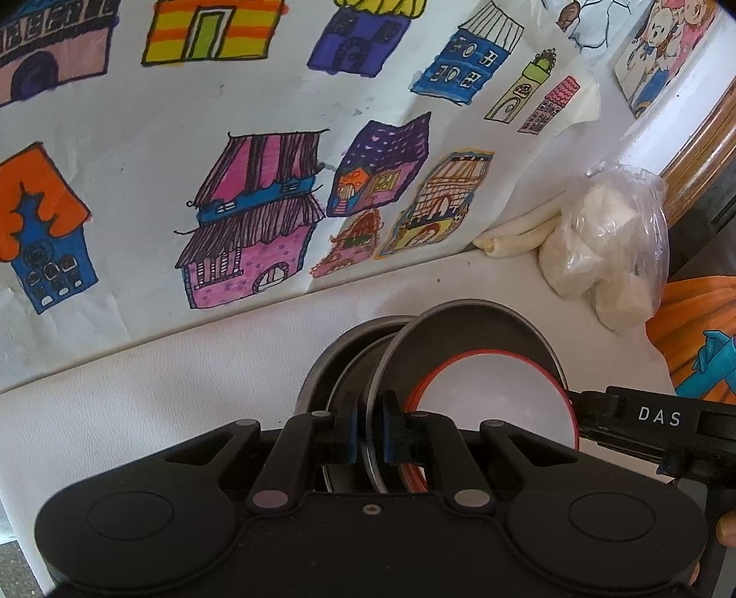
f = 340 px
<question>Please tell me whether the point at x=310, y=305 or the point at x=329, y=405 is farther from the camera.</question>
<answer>The point at x=310, y=305</answer>
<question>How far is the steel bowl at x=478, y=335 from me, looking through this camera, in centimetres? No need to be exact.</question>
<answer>18 centimetres</answer>
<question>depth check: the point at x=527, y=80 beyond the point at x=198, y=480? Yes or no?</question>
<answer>Yes</answer>
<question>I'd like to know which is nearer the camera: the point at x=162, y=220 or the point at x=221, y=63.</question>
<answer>The point at x=221, y=63</answer>
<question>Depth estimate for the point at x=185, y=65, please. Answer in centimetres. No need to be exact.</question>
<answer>7 centimetres</answer>
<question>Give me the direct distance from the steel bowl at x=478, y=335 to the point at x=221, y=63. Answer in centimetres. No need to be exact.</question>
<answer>17 centimetres</answer>
